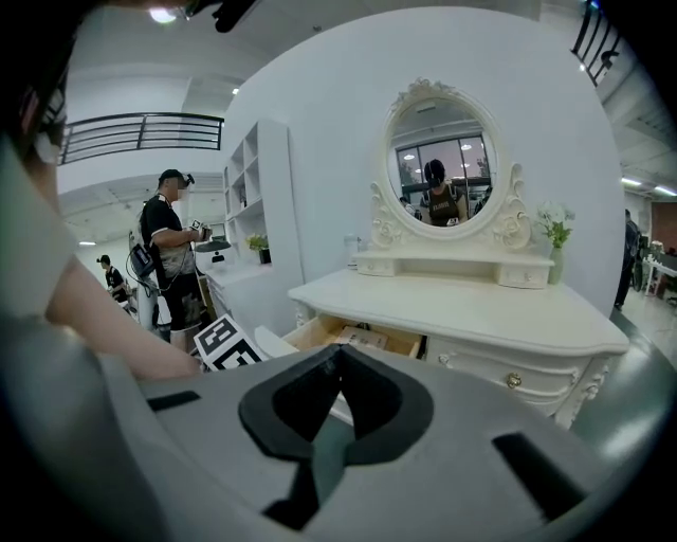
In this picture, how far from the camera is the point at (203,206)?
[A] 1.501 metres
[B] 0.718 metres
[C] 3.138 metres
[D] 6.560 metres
C
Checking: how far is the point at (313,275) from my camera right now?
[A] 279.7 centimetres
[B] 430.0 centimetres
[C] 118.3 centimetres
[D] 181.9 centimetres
C
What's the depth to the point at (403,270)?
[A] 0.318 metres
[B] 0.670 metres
B
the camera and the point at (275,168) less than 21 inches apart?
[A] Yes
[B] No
B
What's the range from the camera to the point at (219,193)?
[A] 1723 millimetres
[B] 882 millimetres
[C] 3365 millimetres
C
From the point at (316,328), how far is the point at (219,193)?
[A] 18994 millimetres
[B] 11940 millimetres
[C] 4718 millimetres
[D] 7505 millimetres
C
